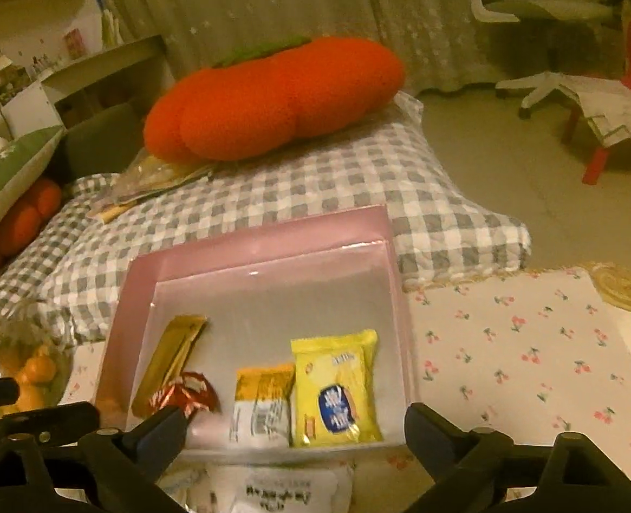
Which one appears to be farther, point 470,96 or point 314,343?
point 470,96

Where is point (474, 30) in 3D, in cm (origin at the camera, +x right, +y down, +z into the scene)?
(75.4, -110.1, 160.9)

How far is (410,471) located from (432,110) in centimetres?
172.8

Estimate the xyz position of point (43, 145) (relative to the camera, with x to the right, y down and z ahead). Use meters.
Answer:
(-0.552, -0.251, 0.677)

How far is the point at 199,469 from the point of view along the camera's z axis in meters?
0.260

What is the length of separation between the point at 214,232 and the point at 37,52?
6.024 ft

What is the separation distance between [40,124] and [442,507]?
62.11 inches

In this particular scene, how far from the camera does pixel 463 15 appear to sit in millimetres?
1573

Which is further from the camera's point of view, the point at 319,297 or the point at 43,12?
the point at 43,12

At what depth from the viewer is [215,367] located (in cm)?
32.1

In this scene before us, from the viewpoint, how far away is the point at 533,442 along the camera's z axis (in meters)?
0.218

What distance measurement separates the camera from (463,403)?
0.260m

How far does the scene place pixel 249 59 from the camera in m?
0.483

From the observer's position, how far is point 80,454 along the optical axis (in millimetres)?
68

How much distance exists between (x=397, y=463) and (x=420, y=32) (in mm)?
1904

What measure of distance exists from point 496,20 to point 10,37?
2.056 m

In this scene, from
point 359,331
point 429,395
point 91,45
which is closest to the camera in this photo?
point 429,395

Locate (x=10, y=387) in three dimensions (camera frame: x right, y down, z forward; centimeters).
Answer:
(-18.8, 7.3, 18.6)

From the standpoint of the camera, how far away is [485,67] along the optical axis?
1710 millimetres

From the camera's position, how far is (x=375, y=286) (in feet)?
1.102

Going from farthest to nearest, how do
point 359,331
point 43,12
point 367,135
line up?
1. point 43,12
2. point 367,135
3. point 359,331

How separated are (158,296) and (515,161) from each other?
1.192m

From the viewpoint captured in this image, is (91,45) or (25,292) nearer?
(25,292)
